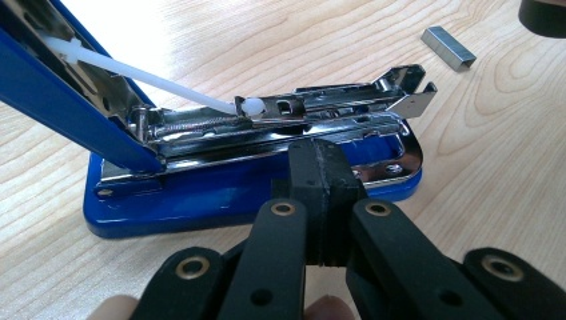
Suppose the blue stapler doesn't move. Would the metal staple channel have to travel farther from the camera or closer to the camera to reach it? closer
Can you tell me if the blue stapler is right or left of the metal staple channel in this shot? left
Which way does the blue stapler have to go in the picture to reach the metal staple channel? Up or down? up
